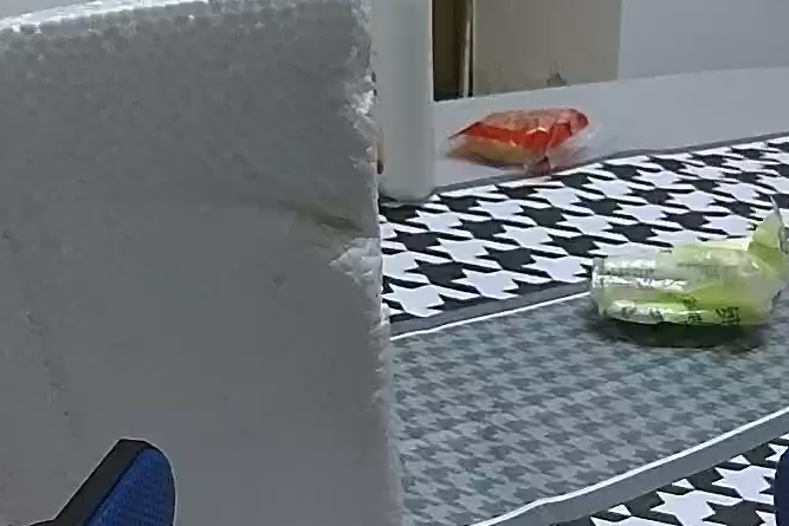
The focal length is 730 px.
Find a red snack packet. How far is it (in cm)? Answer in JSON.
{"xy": [521, 134], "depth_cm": 45.3}
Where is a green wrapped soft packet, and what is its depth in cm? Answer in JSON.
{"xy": [686, 291], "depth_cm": 28.9}
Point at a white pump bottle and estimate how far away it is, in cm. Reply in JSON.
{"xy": [402, 49], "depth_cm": 37.1}
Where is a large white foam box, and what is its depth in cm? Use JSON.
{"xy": [30, 261], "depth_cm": 12.2}
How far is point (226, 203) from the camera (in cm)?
13.1
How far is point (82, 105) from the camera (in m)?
0.113
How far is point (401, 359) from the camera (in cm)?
28.8
